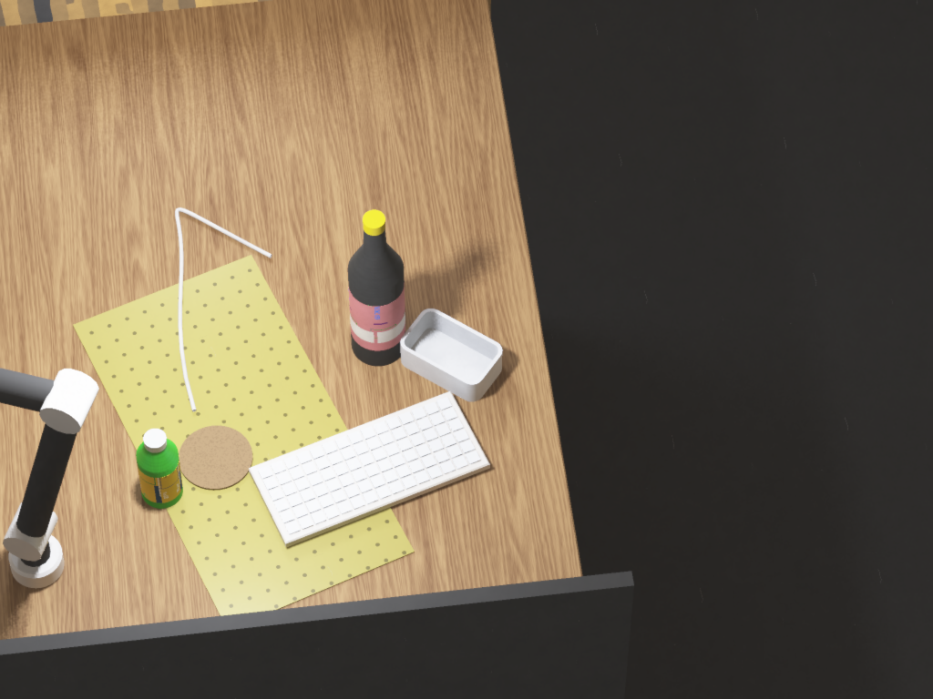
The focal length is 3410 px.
From where the picture was taken, the bottle at (158, 470) is about 453 cm away.
From the lens, the keyboard at (368, 469) is about 462 cm away.
Measured from the camera, the closer of the surface at (887, 409) and the surface at (60, 416) is the surface at (60, 416).
From the look of it, the tray at (451, 355) is 474 cm from the camera.
The picture puts the surface at (420, 369) at a depth of 472 cm.
The estimated depth of the surface at (548, 136) from the camera is 610 cm.
The surface at (741, 199) has a depth from the camera of 603 cm.
Seen from the camera, the surface at (360, 358) lies at a depth of 474 cm.
